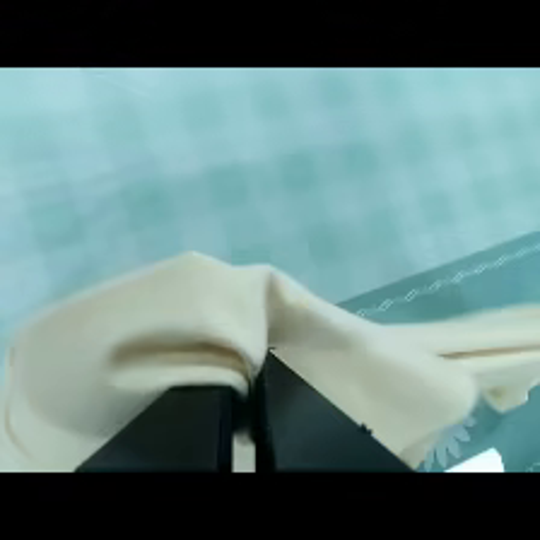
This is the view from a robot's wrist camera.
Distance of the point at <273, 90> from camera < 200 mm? no
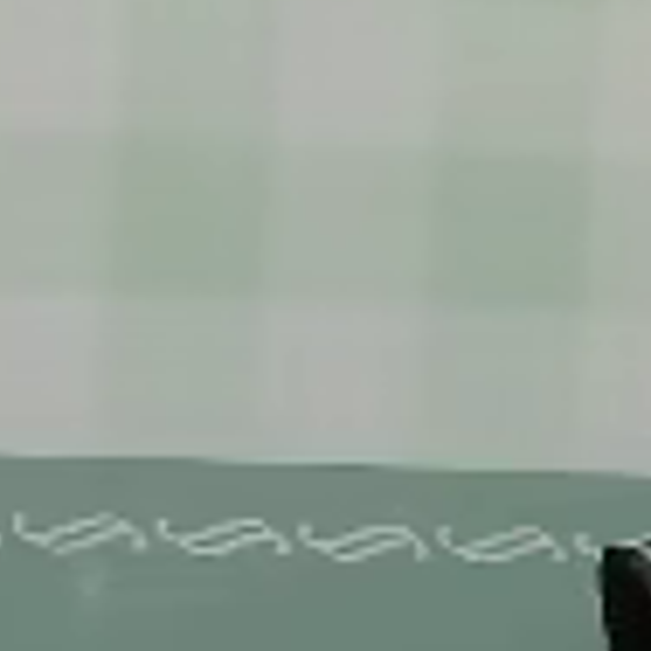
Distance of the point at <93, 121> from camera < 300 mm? no
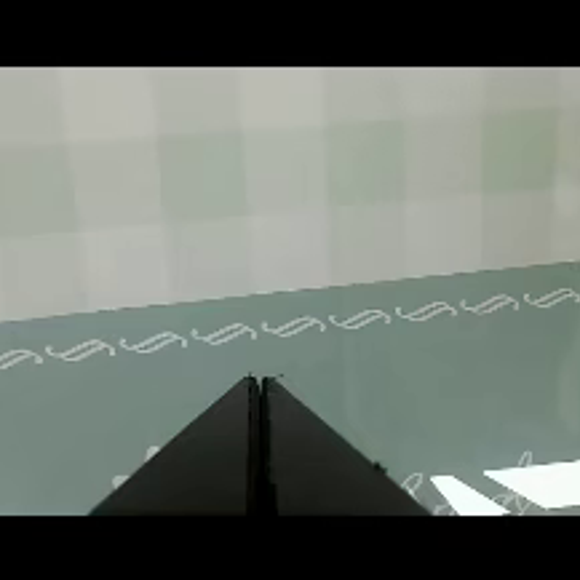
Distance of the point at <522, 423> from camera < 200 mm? no
